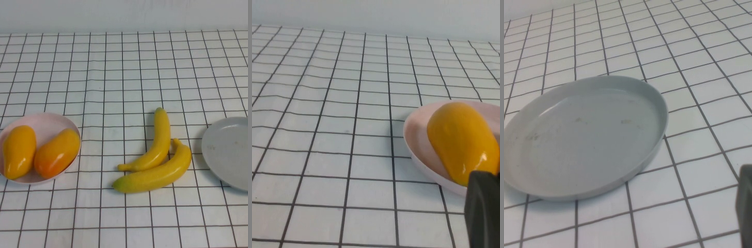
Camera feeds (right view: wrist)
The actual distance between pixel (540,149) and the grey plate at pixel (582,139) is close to 1.9 in.
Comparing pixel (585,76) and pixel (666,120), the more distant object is pixel (585,76).
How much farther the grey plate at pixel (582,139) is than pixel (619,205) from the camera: 2.9 in.
